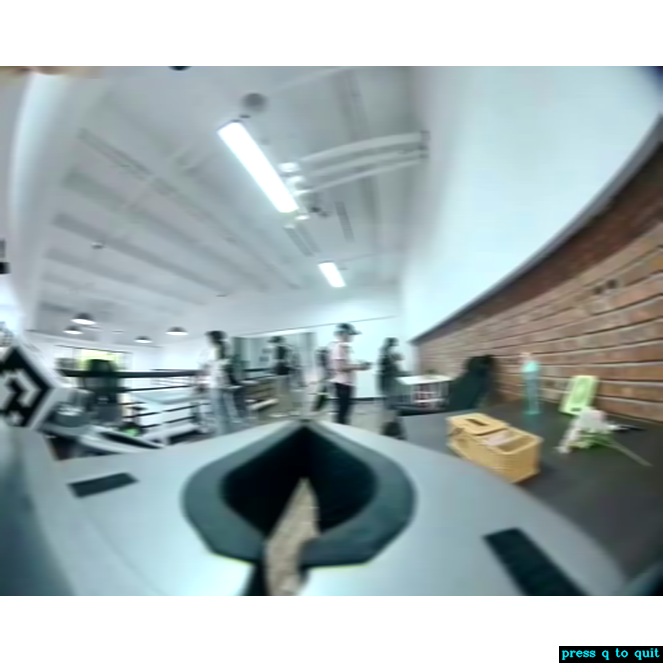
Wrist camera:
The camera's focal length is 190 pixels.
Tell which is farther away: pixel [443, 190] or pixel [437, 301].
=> Pixel [437, 301]
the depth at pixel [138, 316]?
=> 4.85 meters
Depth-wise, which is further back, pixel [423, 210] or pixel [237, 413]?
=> Pixel [237, 413]
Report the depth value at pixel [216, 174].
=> 1.79 meters
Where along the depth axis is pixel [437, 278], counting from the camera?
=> 2.04 meters
